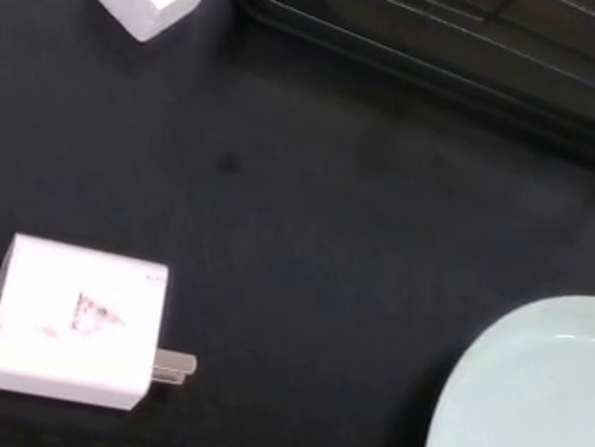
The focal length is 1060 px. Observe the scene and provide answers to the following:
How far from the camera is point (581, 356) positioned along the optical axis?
0.471 meters

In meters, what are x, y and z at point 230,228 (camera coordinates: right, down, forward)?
(-0.027, 0.002, 0.442)

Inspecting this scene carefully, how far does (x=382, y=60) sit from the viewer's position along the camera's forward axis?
50.6cm

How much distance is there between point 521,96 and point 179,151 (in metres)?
0.178

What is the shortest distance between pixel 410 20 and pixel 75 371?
23.8cm

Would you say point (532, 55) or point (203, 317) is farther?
point (532, 55)

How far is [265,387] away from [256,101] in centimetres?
13.1

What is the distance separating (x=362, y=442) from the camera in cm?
42.1

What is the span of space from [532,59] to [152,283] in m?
0.233

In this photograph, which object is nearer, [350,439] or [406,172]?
[350,439]

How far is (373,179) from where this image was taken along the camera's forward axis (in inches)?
18.95

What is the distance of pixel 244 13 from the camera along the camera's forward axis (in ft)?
1.610

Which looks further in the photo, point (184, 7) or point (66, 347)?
point (184, 7)

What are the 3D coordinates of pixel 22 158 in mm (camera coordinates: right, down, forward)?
(-105, -26, 420)

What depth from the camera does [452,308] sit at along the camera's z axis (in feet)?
1.519

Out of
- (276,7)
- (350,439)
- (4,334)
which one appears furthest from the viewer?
(276,7)

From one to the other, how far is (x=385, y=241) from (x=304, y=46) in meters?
0.103

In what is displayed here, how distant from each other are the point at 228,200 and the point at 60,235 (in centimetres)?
7.1

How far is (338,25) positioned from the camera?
0.491m

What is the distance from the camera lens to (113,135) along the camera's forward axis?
0.440m

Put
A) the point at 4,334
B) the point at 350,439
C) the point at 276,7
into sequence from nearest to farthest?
the point at 4,334, the point at 350,439, the point at 276,7

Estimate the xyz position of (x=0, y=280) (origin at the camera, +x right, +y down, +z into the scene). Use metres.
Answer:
(-0.102, 0.019, 0.382)

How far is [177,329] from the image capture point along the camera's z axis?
414 millimetres
